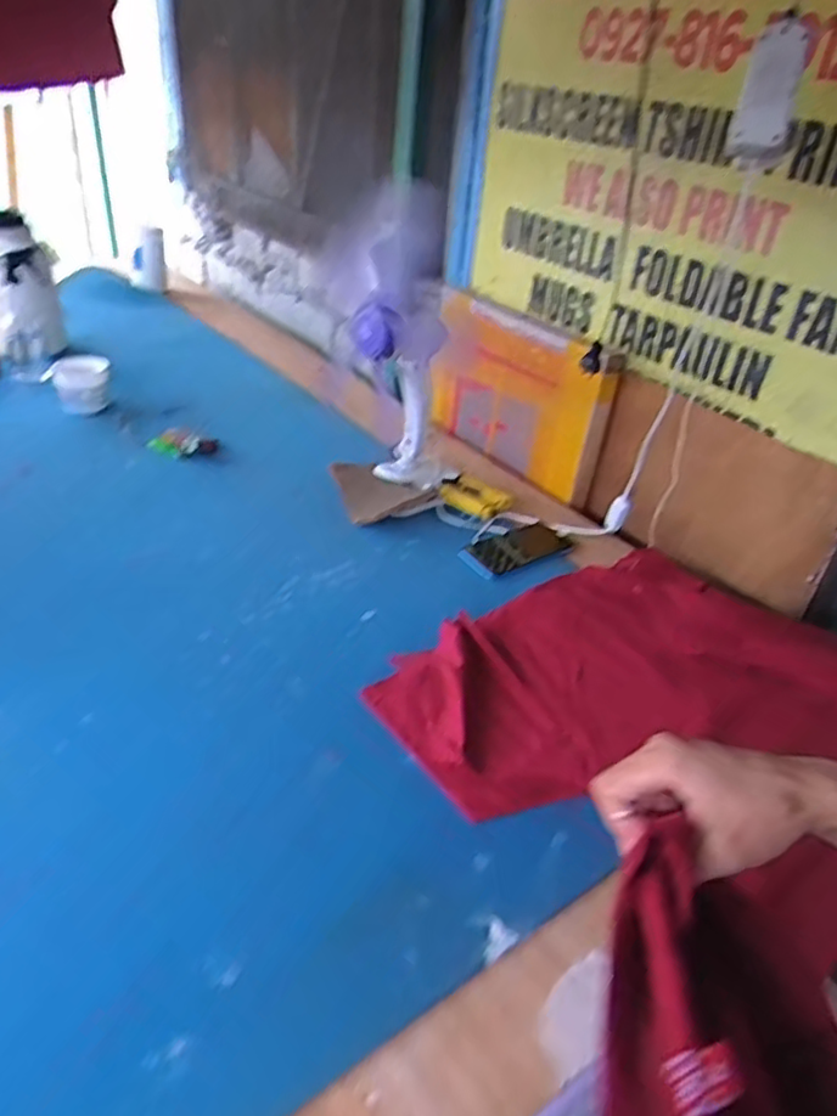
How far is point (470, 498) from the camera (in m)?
1.179
